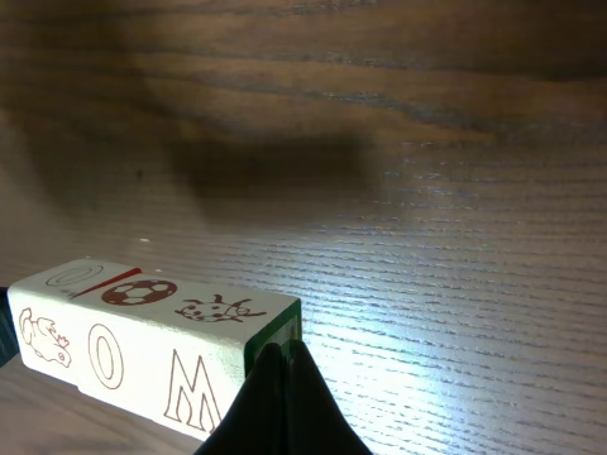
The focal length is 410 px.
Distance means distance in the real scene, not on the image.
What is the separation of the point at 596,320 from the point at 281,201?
0.414 feet

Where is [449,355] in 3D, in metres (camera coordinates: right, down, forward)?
(0.059, 0.052, 0.171)

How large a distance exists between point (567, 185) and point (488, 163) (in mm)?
26

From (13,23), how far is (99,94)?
0.074m

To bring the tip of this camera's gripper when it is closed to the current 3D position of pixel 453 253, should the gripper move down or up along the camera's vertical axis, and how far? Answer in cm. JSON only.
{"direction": "up", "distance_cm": 2.4}

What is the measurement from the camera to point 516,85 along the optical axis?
0.148m

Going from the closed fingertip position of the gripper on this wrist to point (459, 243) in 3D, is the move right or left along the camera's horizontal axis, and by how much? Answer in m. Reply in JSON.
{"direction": "right", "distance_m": 0.067}

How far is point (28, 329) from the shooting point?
117 mm

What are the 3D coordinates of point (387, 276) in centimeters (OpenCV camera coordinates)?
(3.5, 2.0, 17.4)

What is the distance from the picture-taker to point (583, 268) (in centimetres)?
15.1

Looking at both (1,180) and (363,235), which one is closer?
(363,235)

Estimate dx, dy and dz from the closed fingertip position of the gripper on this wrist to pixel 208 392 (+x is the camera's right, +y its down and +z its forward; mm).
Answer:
(-15, 4, -1)

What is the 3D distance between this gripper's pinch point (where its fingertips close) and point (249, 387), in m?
0.023

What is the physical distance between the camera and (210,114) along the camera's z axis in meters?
0.188

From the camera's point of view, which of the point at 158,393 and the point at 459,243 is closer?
the point at 158,393

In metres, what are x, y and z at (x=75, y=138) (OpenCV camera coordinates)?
(-0.126, -0.049, 0.217)

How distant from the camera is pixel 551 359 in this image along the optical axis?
159 mm

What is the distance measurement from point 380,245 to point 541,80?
0.268 ft

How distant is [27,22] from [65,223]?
114 millimetres

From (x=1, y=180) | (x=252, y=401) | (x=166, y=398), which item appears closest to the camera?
(x=252, y=401)

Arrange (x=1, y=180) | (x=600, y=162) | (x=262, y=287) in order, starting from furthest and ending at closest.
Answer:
(x=1, y=180) > (x=262, y=287) > (x=600, y=162)

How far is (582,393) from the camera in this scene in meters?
0.158

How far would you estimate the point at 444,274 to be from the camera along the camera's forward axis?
6.57 inches

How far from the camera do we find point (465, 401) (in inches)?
6.78

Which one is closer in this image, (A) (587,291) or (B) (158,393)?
(B) (158,393)

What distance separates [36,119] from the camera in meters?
0.224
